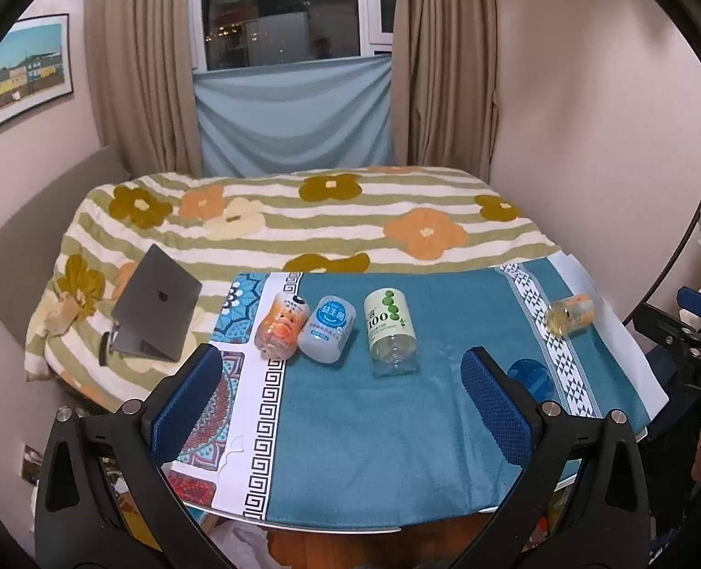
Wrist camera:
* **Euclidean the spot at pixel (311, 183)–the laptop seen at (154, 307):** 828 millimetres
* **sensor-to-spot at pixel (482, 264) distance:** 789 millimetres
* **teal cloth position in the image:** (369, 436)
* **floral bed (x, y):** (300, 224)
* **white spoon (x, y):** not in this picture
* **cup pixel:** (530, 379)
